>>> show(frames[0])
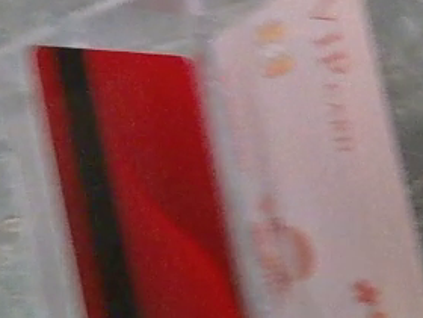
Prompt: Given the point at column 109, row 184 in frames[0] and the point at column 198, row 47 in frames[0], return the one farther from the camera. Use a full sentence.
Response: When the point at column 109, row 184 in frames[0] and the point at column 198, row 47 in frames[0] are compared by camera distance, the farther is the point at column 198, row 47 in frames[0].

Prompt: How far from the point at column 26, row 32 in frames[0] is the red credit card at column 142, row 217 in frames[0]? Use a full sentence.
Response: In the real scene, the red credit card at column 142, row 217 in frames[0] and the point at column 26, row 32 in frames[0] are separated by 9.9 centimetres, point to point.

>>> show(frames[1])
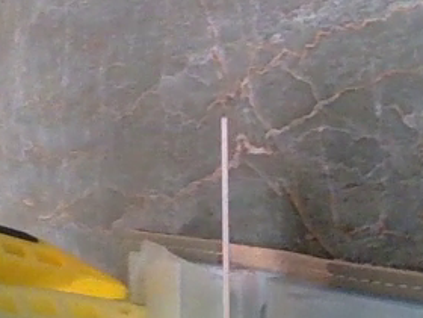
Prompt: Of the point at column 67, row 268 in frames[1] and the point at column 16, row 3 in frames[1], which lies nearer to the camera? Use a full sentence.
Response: Comparing the point at column 67, row 268 in frames[1] and the point at column 16, row 3 in frames[1], the smaller distance from the camera belongs to the point at column 67, row 268 in frames[1].

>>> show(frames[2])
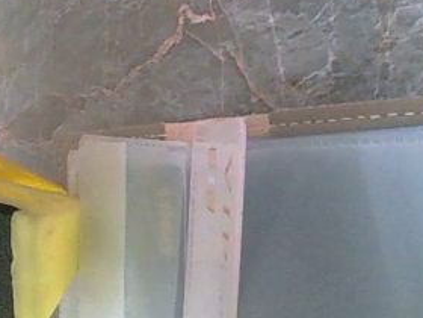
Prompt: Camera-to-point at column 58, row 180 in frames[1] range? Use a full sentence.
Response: By my estimate, the point at column 58, row 180 in frames[1] is 26.2 centimetres from the camera.

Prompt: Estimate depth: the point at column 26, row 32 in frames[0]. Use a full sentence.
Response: The z-distance from the camera to the point at column 26, row 32 in frames[0] is 21.1 centimetres.

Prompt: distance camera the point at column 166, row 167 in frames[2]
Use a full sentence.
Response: From where the picture was taken, the point at column 166, row 167 in frames[2] is about 14.4 centimetres away.

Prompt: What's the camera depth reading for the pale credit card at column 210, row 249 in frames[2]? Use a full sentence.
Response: Along the camera's viewing axis, the pale credit card at column 210, row 249 in frames[2] is 11.9 centimetres out.

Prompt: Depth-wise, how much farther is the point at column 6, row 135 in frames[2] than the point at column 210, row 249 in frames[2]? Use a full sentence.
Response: The point at column 6, row 135 in frames[2] sits deeper in the scene than the point at column 210, row 249 in frames[2], by 11.9 centimetres.

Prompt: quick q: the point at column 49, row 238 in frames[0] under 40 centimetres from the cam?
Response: Yes.

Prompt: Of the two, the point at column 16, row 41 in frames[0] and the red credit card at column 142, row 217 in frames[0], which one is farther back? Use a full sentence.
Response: Measured from the camera, the farther of the point at column 16, row 41 in frames[0] and the red credit card at column 142, row 217 in frames[0] is the point at column 16, row 41 in frames[0].

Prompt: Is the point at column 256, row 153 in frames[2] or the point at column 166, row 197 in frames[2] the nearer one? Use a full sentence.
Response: Of the two, the point at column 256, row 153 in frames[2] and the point at column 166, row 197 in frames[2], the one nearest the camera is the point at column 256, row 153 in frames[2].

